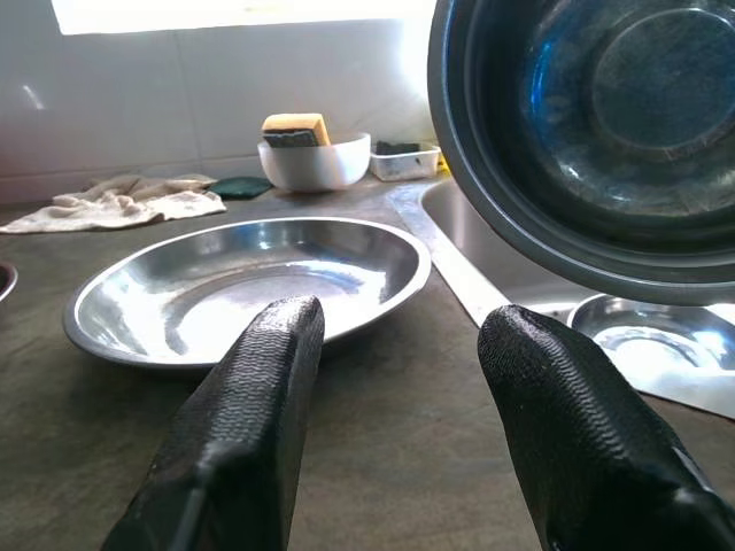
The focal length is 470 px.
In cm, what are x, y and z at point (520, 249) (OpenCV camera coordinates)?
(5.7, -0.8, 17.9)

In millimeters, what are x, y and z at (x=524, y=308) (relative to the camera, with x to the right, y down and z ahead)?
(31, 8, 94)

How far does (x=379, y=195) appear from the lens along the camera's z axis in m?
0.527

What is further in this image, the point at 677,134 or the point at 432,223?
the point at 432,223

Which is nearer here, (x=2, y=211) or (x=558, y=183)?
(x=558, y=183)

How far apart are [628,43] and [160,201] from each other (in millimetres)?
493

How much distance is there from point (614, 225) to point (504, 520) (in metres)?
0.116

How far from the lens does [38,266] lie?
1.261 ft

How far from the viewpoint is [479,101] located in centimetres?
19.4

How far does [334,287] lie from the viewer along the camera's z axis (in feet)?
0.979

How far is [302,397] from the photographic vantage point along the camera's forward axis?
0.078 m

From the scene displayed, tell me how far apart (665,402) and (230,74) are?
0.590 m

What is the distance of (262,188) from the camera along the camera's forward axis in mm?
573

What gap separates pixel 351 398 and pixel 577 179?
0.432ft

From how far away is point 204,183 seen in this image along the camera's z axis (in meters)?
0.589

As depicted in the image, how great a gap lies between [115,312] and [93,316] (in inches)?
0.76

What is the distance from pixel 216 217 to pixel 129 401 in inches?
12.40

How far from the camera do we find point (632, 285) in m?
0.158

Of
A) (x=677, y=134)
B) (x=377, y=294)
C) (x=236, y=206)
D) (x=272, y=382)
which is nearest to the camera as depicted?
(x=272, y=382)

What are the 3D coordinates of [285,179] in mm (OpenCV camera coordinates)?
(-100, -106, 540)

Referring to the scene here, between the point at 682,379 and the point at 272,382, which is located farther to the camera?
the point at 682,379

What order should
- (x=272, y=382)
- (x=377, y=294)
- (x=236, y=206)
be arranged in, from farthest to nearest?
1. (x=236, y=206)
2. (x=377, y=294)
3. (x=272, y=382)

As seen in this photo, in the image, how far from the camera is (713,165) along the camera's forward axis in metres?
0.174
